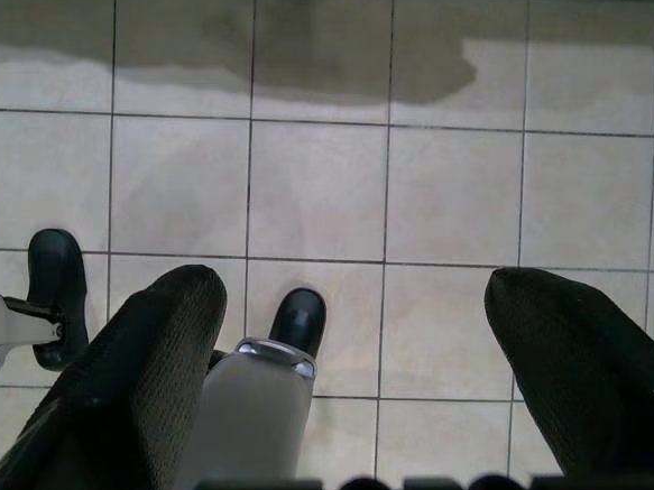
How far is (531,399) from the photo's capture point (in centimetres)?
8.6

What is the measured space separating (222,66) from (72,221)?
29.6 centimetres

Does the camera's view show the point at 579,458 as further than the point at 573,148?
No

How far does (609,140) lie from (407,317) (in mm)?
375

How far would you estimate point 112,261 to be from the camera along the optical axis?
618 mm

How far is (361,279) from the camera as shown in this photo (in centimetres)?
63.2

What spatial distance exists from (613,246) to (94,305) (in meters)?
0.733

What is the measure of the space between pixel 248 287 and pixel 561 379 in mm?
575

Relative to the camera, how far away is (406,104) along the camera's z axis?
2.056ft

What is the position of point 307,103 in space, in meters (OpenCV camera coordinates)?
(-0.027, -0.194, 0.625)

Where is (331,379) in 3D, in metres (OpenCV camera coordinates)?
(0.006, 0.190, 0.636)

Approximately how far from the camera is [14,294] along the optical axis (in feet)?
2.028

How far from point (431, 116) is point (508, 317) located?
0.579m

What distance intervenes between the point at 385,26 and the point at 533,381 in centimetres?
62.6

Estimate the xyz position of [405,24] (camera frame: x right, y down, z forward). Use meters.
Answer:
(0.106, -0.300, 0.617)

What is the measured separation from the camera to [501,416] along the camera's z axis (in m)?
0.639

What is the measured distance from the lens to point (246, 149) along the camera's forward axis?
62.4 centimetres

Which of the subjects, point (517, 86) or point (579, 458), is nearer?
point (579, 458)

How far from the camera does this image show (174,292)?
0.079m

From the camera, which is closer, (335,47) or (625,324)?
(625,324)

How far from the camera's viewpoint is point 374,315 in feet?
2.082
